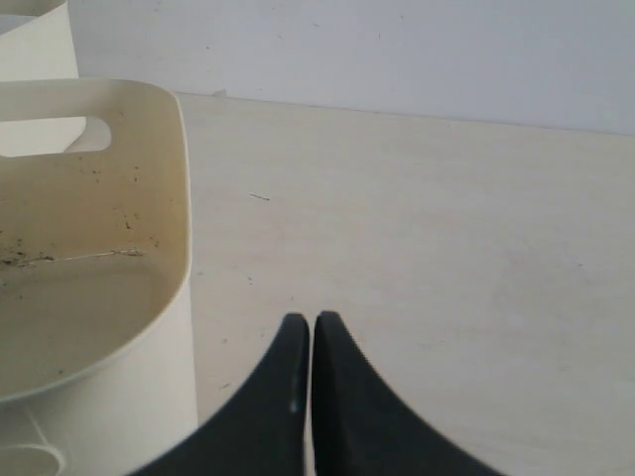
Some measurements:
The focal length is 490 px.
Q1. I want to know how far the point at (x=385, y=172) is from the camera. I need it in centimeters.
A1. approx. 53.3 centimeters

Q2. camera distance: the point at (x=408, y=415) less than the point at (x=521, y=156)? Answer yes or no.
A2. yes

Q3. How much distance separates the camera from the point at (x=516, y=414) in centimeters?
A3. approx. 29.6 centimeters

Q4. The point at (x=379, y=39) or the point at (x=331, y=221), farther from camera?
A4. the point at (x=379, y=39)

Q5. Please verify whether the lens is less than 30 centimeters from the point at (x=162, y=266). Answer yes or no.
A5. no

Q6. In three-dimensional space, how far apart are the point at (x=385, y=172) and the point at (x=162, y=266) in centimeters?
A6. approx. 25.8 centimeters

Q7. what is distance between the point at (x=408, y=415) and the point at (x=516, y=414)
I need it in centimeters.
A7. approx. 26.0 centimeters

